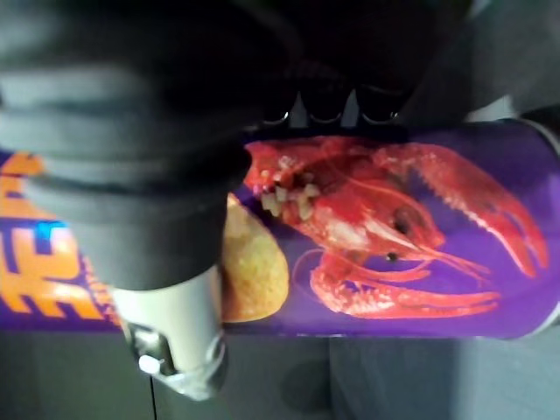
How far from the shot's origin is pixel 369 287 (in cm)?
7.8

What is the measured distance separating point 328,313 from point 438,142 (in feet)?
0.203

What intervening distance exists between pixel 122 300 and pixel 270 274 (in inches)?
1.51

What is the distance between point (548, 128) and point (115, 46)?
12.1 cm

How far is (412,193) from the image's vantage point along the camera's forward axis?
2.93 inches

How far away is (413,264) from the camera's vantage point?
2.97 inches

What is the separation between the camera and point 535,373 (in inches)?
3.56

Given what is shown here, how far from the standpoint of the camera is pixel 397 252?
0.245 feet

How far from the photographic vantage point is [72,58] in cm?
3.6

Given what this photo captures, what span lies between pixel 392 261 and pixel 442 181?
27 mm

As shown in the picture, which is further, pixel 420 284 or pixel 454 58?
pixel 454 58

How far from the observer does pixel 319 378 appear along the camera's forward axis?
0.313 m

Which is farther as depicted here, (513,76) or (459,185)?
(513,76)

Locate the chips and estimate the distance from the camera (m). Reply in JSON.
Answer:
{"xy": [421, 201], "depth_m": 0.074}

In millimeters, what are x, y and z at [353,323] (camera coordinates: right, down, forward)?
(25, 32, 82)

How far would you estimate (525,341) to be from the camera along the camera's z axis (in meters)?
0.093

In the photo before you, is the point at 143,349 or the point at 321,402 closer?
the point at 143,349

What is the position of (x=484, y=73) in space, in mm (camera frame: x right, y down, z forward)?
(87, -61, 108)
